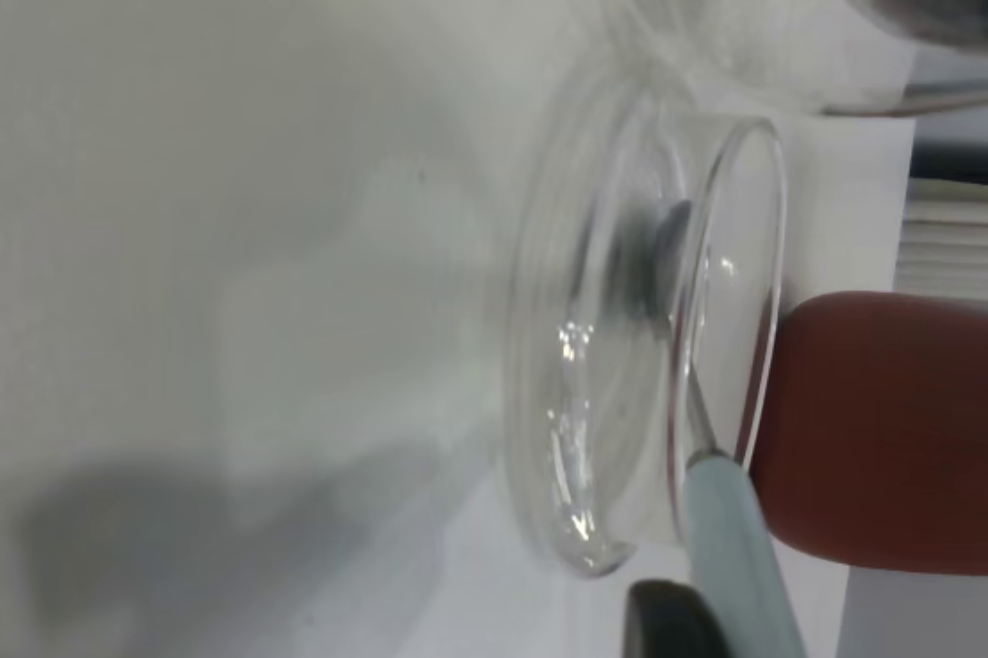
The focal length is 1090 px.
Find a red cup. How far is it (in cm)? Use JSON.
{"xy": [883, 425], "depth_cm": 33.5}
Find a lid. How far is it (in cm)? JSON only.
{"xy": [573, 387], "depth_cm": 19.4}
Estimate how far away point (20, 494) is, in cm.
8.4
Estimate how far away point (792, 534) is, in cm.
36.7
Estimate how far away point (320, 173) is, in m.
0.11
